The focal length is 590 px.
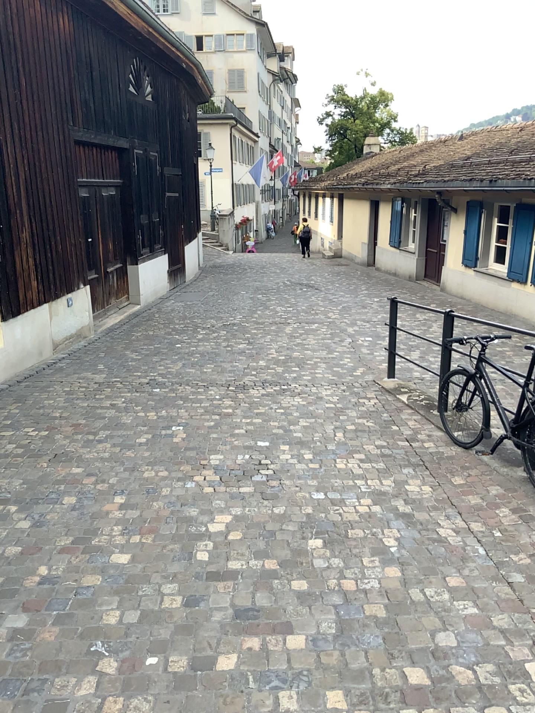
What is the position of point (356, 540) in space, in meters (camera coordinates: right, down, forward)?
(0.50, 1.06, 3.29)

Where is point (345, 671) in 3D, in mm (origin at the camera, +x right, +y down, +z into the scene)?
(304, 1237, 2277)

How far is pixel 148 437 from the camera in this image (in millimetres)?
4906

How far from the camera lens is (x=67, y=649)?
7.91 feet

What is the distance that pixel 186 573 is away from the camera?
9.72 ft

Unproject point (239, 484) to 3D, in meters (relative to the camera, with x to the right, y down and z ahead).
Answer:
(-0.18, 0.92, 4.02)

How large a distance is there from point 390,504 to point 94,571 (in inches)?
71.2

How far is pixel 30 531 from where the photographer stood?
338 centimetres

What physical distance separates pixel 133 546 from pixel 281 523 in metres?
0.85

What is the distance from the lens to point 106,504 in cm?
372

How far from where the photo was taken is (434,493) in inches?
153

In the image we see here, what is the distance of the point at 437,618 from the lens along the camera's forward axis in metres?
2.59

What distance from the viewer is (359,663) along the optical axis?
7.62 feet

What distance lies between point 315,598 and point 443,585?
0.63 m

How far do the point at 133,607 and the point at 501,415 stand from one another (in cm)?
319

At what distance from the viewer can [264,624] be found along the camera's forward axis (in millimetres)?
2572
